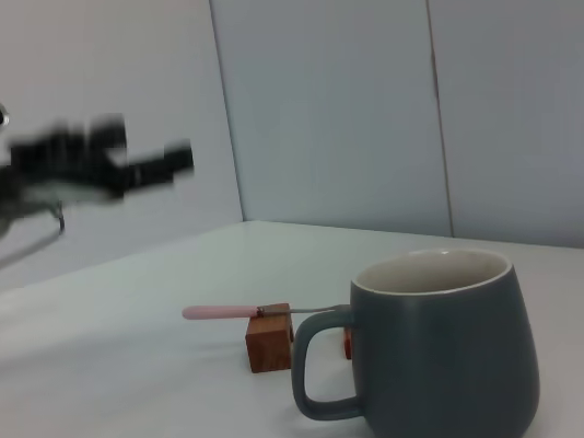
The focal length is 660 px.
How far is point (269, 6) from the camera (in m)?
0.90
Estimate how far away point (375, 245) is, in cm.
77.2
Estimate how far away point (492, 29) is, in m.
0.67
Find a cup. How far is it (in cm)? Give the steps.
Location: (447, 350)
Edge pixels: (292, 368), (535, 349)
Apparent span = √((535 − 292)² + (368 − 349)²) = 244 px
True span ≈ 12.0 cm
Distance = focal length × true span / apparent span = 660 × 12.0 / 244 = 32.5 cm
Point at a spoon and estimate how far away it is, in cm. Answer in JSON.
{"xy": [250, 311], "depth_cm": 49.9}
